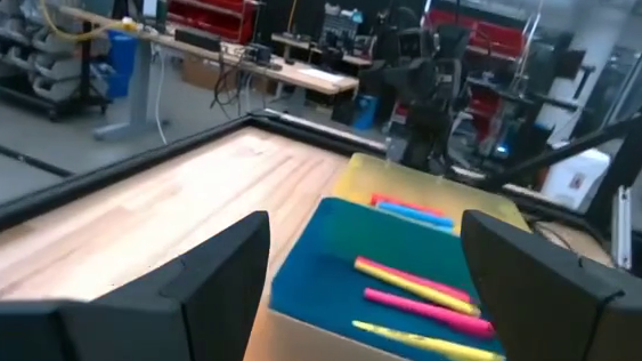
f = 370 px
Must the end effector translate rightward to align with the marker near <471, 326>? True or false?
true
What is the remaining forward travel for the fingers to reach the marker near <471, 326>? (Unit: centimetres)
19.1 cm
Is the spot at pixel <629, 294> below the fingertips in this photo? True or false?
true
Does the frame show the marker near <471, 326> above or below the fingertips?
below
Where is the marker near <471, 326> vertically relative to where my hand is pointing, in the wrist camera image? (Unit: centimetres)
21.7 cm down
